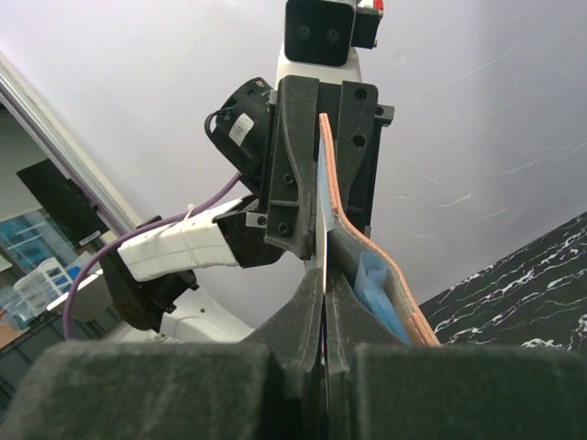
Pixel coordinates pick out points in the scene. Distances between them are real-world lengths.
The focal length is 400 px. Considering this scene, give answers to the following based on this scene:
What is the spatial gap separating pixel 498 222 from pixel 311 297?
71.4cm

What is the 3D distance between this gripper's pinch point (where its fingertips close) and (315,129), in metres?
0.104

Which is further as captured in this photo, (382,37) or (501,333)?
(382,37)

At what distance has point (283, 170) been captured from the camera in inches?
9.51

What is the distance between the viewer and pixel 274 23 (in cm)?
68.9

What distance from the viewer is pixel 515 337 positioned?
52.9 cm

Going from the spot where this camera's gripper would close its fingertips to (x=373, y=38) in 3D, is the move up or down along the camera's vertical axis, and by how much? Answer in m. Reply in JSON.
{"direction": "up", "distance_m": 0.140}

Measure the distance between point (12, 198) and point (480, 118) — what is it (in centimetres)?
358.4

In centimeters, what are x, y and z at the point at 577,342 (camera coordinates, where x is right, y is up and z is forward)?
(34.9, -15.1, 45.4)

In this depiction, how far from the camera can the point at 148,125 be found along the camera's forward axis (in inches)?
31.07

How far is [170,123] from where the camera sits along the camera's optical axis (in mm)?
779

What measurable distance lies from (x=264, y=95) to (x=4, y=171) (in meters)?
3.773

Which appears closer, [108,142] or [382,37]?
[382,37]

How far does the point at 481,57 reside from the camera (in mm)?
640

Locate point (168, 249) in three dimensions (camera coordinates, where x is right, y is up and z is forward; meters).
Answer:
(-0.138, -0.033, 0.455)

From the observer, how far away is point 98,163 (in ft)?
2.733

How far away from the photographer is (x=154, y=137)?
794mm

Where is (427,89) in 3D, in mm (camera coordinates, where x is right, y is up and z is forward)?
(233, 227, 671)

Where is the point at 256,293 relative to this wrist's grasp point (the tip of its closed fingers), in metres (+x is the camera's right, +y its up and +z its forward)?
(-0.089, -0.136, 0.702)

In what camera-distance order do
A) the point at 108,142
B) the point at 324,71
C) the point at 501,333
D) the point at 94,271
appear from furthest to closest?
the point at 94,271 → the point at 108,142 → the point at 501,333 → the point at 324,71

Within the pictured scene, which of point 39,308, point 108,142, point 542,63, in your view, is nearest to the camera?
point 542,63

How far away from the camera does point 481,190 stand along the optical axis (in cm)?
70.3

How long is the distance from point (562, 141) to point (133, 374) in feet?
2.620

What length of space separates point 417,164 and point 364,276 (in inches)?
25.09

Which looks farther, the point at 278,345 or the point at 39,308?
the point at 39,308

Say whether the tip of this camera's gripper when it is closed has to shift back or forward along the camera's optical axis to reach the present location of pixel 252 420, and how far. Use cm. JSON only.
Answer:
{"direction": "back", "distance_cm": 11.5}

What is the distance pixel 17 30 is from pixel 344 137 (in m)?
0.831
